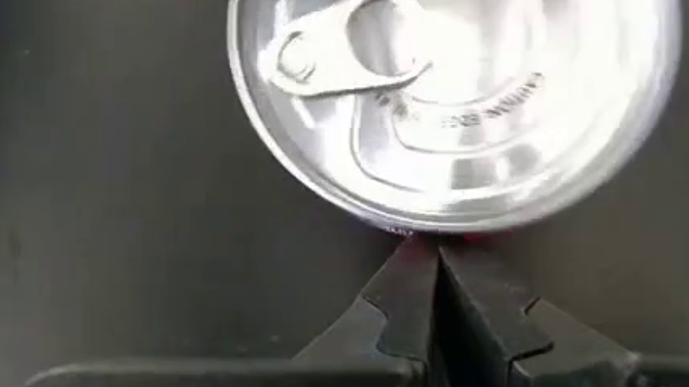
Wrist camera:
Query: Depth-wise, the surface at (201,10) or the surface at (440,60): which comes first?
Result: The surface at (440,60)
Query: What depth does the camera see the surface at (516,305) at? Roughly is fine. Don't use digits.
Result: Seven centimetres
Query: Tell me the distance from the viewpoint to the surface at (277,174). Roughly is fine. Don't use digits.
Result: Thirteen centimetres
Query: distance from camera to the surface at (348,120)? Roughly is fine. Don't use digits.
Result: Ten centimetres
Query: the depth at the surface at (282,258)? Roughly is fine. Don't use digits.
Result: Thirteen centimetres
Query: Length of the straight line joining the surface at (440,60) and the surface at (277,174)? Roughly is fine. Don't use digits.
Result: Five centimetres
